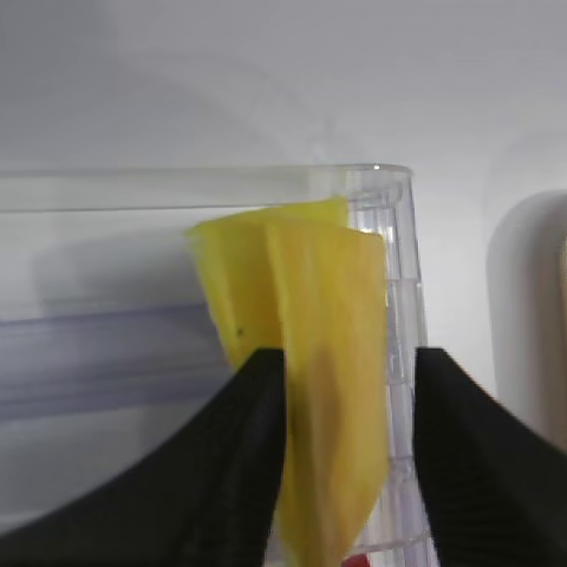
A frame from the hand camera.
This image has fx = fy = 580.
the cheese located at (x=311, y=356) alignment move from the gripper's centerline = 0.9 centimetres left, then 0.2 centimetres up
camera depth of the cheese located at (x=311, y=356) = 13.0 centimetres
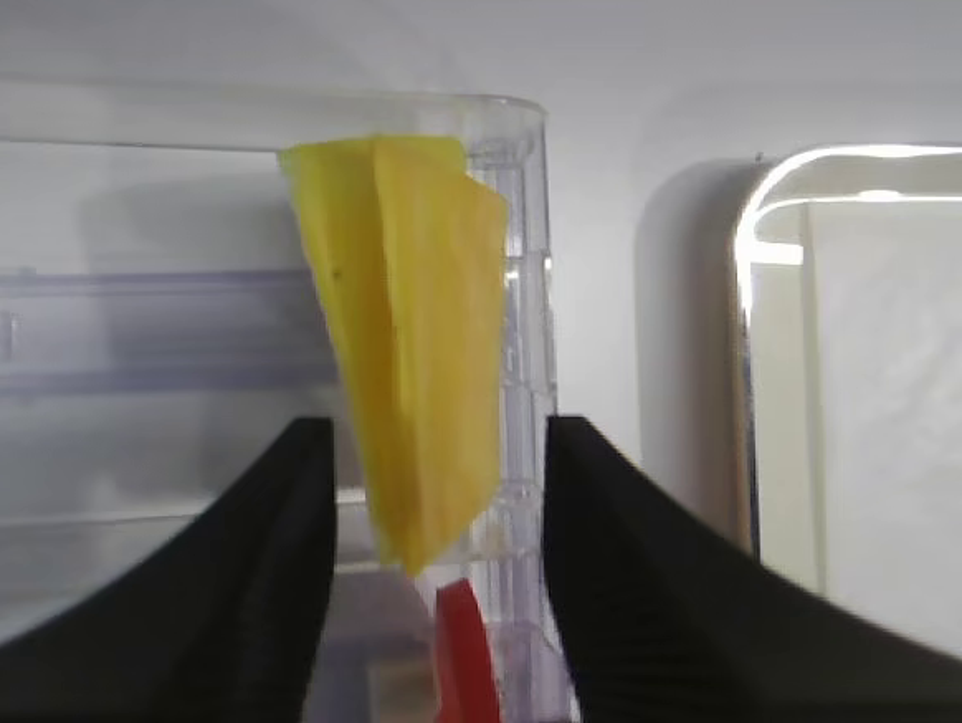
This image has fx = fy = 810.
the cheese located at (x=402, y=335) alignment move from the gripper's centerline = 0.7 centimetres left, then 0.3 centimetres up
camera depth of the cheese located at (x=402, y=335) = 16.0 centimetres
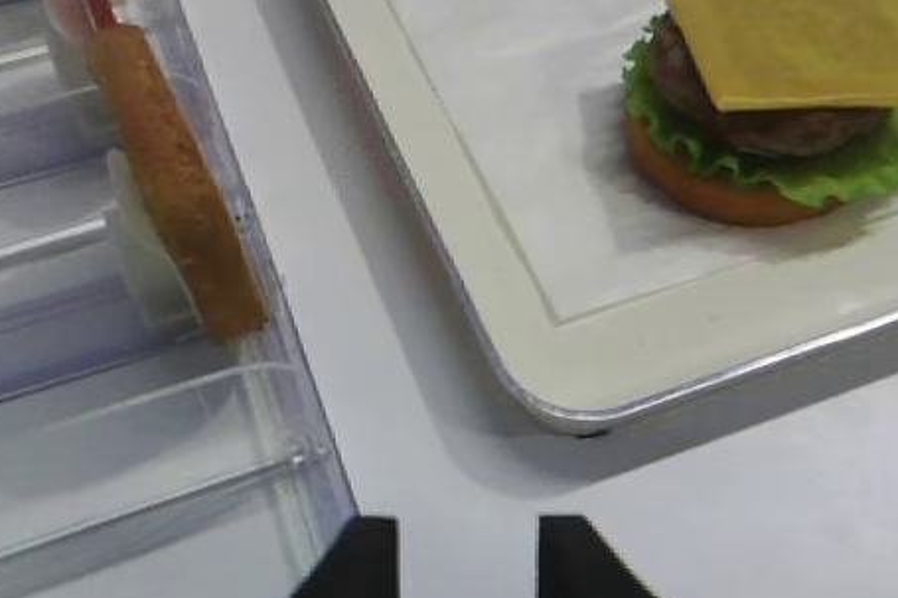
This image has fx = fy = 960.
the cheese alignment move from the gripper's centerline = 12.3 centimetres right, then 5.4 centimetres up
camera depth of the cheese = 34.3 centimetres
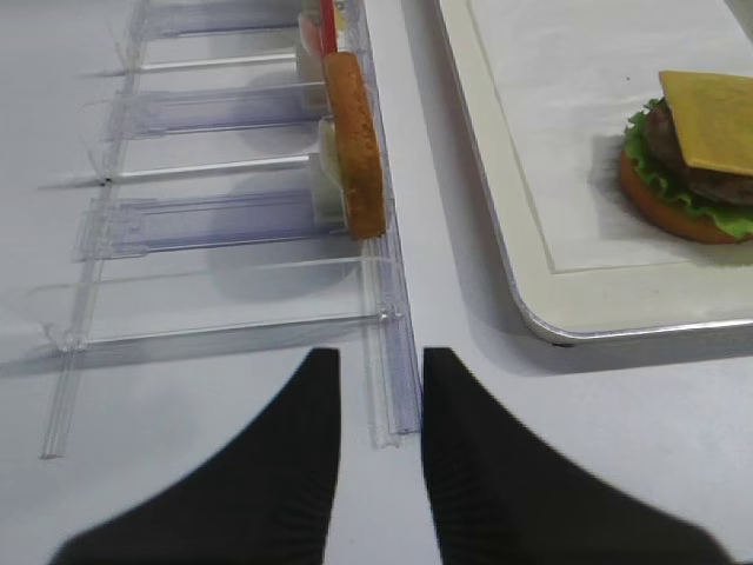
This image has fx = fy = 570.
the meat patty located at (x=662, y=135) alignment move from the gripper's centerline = 16.0 centimetres right, then 1.4 centimetres up
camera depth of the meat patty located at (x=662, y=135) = 32.4 centimetres
